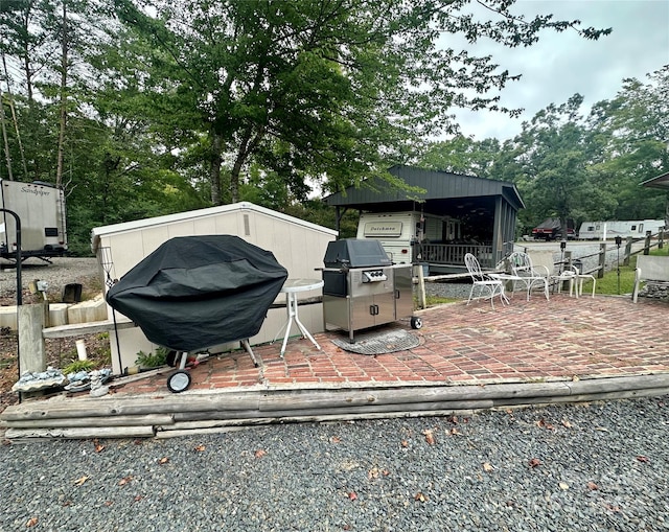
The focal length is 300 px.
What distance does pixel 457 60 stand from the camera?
18.5 ft

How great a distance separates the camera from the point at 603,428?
2262 millimetres

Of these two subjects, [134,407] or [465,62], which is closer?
[134,407]

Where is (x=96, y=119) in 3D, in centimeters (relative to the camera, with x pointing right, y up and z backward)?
(-902, 555, -1134)

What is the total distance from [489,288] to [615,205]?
31473 mm

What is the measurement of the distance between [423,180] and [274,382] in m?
10.1

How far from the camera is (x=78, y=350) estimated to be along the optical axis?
10.9ft

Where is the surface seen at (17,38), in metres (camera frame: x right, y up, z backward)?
(-10.44, 7.50, -9.84)

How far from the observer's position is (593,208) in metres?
28.5

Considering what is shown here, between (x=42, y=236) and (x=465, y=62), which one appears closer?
(x=465, y=62)

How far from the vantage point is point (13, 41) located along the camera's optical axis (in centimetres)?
989

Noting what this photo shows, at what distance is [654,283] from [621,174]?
30301 mm

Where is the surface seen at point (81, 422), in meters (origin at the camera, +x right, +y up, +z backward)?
(-1.93, -1.20, -2.28)

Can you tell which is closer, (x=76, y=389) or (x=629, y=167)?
(x=76, y=389)

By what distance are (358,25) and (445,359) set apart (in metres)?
5.54

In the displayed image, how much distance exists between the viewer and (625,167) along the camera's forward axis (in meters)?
24.4

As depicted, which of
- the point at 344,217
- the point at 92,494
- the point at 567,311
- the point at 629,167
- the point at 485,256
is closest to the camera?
the point at 92,494

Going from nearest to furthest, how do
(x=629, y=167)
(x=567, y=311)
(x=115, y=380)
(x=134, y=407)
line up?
(x=134, y=407) < (x=115, y=380) < (x=567, y=311) < (x=629, y=167)

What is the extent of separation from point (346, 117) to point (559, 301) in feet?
19.9

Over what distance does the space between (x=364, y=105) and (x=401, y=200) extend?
5749 millimetres

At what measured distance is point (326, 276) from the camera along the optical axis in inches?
152

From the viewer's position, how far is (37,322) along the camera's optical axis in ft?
8.64

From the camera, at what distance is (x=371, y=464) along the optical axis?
6.41 ft
